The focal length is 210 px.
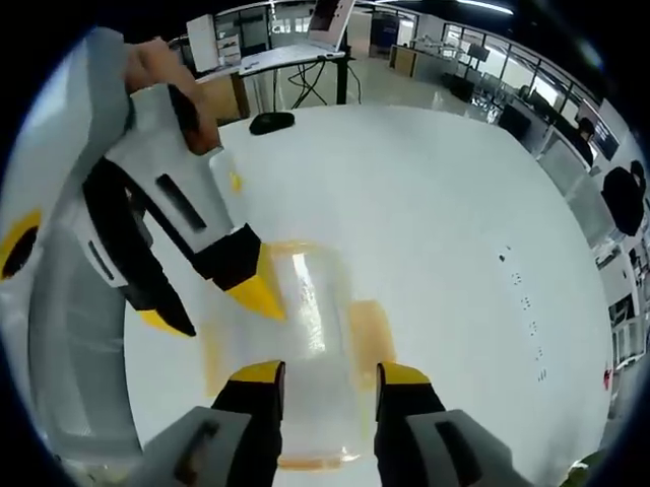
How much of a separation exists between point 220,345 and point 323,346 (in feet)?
0.376

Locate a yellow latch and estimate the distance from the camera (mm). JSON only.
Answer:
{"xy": [369, 330], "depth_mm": 213}

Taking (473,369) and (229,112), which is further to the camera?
(229,112)

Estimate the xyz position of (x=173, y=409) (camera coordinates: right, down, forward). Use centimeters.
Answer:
(-18.6, 18.3, 16.0)

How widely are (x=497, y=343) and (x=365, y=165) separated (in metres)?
0.338

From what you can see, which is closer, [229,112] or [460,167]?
[460,167]

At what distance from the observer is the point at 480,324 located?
0.688 ft

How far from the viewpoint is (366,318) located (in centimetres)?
22.0

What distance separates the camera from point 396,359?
0.199 m

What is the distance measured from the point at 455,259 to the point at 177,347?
37.6 cm

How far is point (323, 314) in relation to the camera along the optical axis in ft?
0.729

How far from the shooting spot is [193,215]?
6.8 centimetres

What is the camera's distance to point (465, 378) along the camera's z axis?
0.593 feet

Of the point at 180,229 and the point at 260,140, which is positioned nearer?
the point at 180,229

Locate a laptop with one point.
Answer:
(330,20)

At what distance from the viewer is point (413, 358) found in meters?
0.198

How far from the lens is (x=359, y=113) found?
43.6 cm

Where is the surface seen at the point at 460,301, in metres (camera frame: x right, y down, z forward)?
(0.166, 0.053, 0.224)

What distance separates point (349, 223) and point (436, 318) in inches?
6.30

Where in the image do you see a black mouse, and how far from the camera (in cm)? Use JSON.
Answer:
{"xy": [272, 122], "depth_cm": 38.1}
